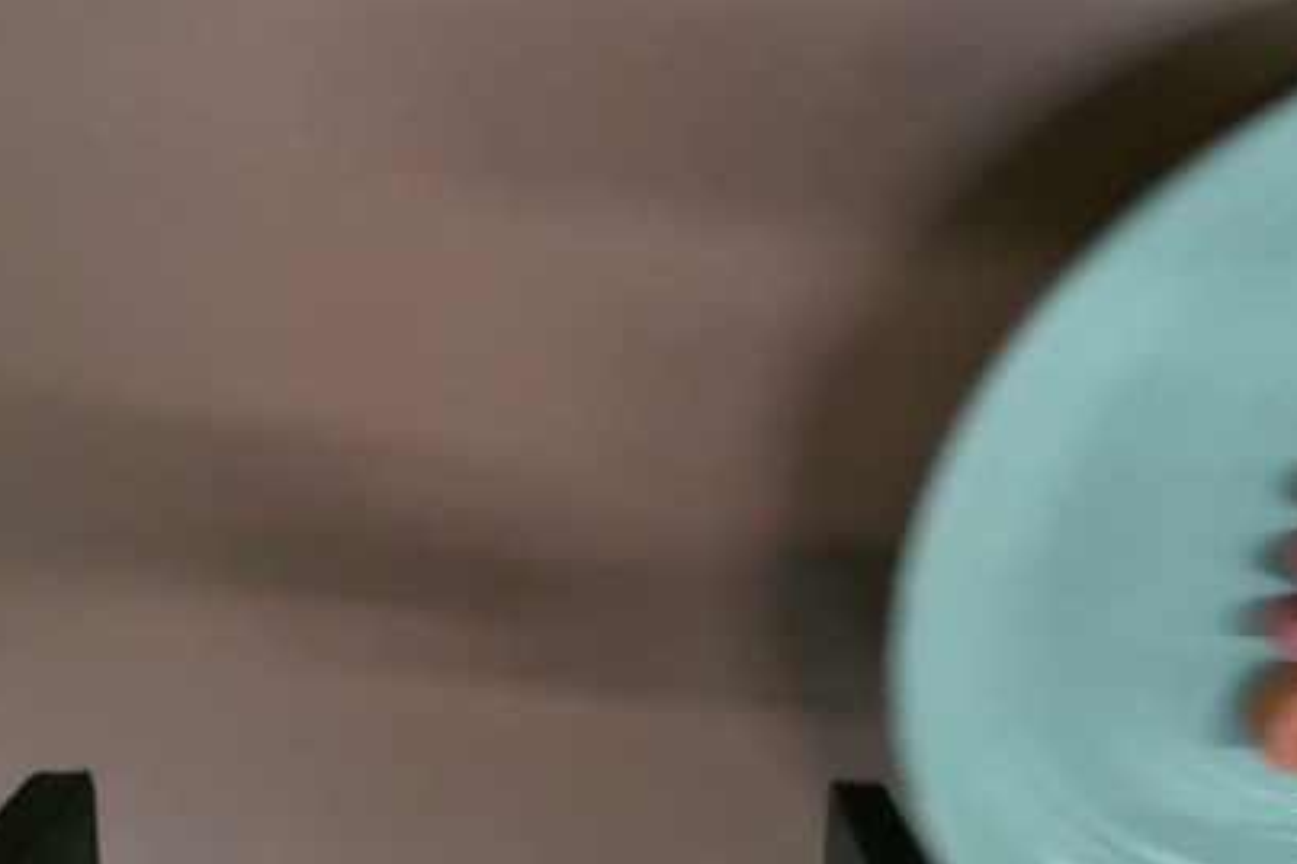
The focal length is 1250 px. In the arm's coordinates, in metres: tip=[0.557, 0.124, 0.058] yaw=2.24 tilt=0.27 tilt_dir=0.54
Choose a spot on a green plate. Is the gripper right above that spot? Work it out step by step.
Green plate: at (1125, 515)
Going straight down, the gripper lands at: (501, 564)
Offset right in the picture ~ 0.106 m
Offset up in the picture ~ 0.014 m
Picture right, in the arm's axes = (cos(yaw), sin(yaw)) = (cos(2.24), sin(2.24)) = (-0.620, 0.784)
Picture up, in the arm's axes = (-sin(yaw), cos(yaw)) = (-0.784, -0.620)
Move = offset right * picture right + offset up * picture up = 0.106 * (-0.620, 0.784) + 0.014 * (-0.784, -0.620) = (-0.077, 0.074) m
New position = tip + move = (0.557, 0.124) + (-0.077, 0.074) = (0.480, 0.198) m
Distance to move = sqrt((-0.077)**2 + 0.074**2) = 0.107 m
Lined up (within 0.02 m)? 0.107 >= 0.02, so no
